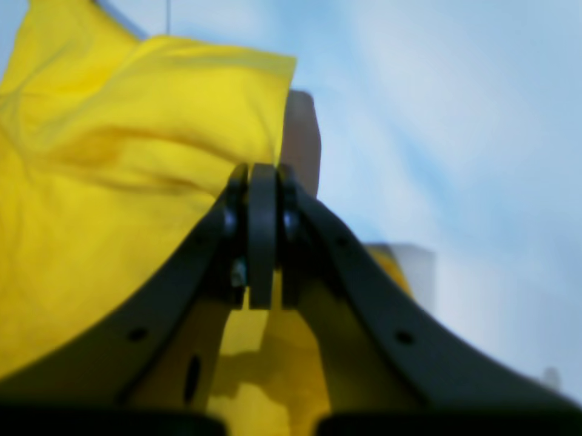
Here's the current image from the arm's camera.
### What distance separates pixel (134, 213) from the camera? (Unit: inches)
6

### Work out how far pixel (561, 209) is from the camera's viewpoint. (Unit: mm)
141

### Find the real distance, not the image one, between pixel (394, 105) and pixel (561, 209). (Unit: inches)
3

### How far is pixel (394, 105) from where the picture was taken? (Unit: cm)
15

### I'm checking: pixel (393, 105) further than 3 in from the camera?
Yes.

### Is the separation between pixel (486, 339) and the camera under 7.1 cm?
No.

